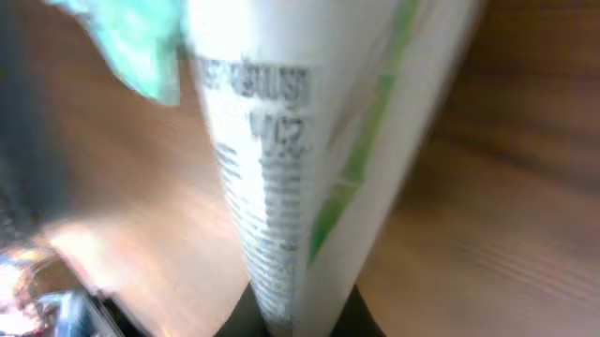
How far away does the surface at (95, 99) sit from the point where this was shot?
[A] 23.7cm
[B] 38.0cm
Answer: A
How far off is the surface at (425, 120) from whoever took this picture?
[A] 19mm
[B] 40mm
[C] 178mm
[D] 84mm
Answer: D
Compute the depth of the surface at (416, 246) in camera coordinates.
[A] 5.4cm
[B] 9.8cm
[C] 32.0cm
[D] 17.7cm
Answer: B
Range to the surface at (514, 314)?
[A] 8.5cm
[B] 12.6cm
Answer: A
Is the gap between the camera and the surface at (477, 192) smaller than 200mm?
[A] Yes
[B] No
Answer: A
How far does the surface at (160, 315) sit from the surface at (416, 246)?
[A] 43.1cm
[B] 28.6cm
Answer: B
